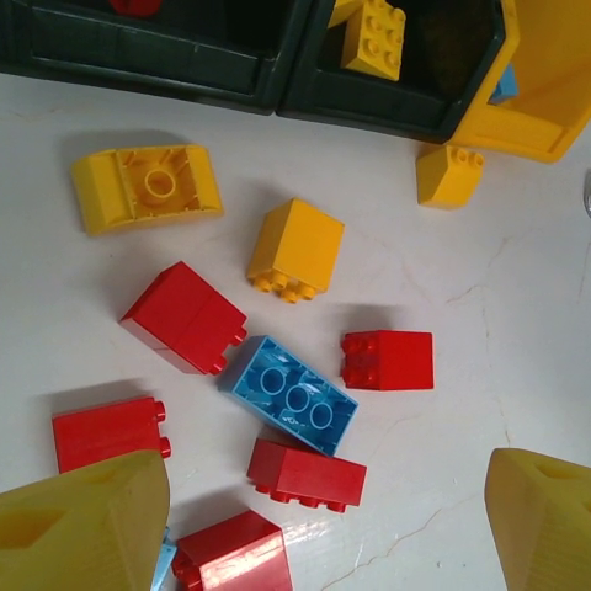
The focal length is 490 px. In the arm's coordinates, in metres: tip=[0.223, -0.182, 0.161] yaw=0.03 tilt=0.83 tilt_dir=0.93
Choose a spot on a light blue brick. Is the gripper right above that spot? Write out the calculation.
Light blue brick: pixel (289, 394)
Going straight down, the gripper lands at: (150, 424)
Offset right in the image: about 0.067 m
Offset up in the image: about 0.011 m
Image right, in the arm's axes = (cos(yaw), sin(yaw)) = (cos(0.03), sin(0.03)) = (1.000, 0.030)
Image up, in the arm's axes = (-sin(yaw), cos(yaw)) = (-0.030, 1.000)
Move = offset right * image right + offset up * image up = 0.067 * (1.000, 0.030) + 0.011 * (-0.030, 1.000) = (0.067, 0.013) m
Goal = tip + move = (0.223, -0.182) + (0.067, 0.013) = (0.290, -0.169) m
Distance to move = sqrt(0.067^2 + 0.013^2) = 0.068 m
Lined up (within 0.02 m)? 0.068 >= 0.02, so no
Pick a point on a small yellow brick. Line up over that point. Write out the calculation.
Small yellow brick: pixel (450, 172)
Going straight down, the gripper lands at: (150, 424)
Offset right in the image: about 0.172 m
Offset up in the image: about 0.145 m
Image right, in the arm's axes = (cos(yaw), sin(yaw)) = (cos(0.03), sin(0.03)) = (1.000, 0.030)
Image up, in the arm's axes = (-sin(yaw), cos(yaw)) = (-0.030, 1.000)
Move = offset right * image right + offset up * image up = 0.172 * (1.000, 0.030) + 0.145 * (-0.030, 1.000) = (0.168, 0.150) m
Goal = tip + move = (0.223, -0.182) + (0.168, 0.150) = (0.391, -0.032) m
Distance to move = sqrt(0.168^2 + 0.150^2) = 0.225 m
Lined up before the move (within 0.02 m)? 0.225 >= 0.02, so no
